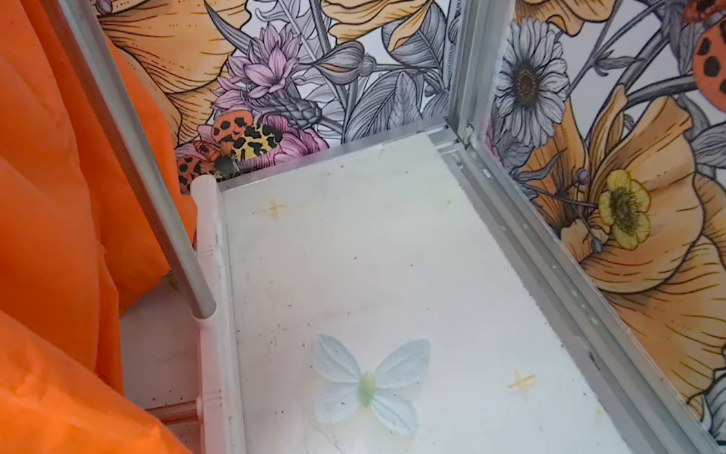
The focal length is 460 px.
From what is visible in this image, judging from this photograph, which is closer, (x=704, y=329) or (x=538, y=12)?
(x=704, y=329)

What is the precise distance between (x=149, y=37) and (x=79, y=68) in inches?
10.87

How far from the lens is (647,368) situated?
46.5 centimetres

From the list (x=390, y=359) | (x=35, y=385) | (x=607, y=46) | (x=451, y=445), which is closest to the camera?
(x=35, y=385)

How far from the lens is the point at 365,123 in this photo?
0.639 m

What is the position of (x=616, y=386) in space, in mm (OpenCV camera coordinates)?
(199, 125, 427)

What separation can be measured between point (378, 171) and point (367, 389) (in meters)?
0.261

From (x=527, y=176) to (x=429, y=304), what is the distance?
8.43 inches

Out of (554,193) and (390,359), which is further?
(554,193)

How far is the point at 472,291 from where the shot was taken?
470mm

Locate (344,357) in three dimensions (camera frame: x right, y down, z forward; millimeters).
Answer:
(-18, 112, 422)

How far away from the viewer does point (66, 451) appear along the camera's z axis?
0.179 metres

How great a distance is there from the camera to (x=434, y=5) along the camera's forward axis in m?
0.576

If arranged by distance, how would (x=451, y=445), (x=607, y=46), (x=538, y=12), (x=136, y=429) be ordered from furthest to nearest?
(x=538, y=12) > (x=607, y=46) > (x=451, y=445) > (x=136, y=429)

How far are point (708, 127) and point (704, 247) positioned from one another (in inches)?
3.16

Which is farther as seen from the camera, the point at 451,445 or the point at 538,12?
the point at 538,12

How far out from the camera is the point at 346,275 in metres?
0.483

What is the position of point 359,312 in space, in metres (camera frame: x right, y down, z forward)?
(-0.005, 0.078, 0.454)

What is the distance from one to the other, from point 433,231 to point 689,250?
0.638 feet

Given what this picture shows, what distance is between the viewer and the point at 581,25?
0.489m

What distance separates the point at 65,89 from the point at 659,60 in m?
0.430

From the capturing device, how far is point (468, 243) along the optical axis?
1.659ft

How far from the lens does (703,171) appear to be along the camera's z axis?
40.6 cm
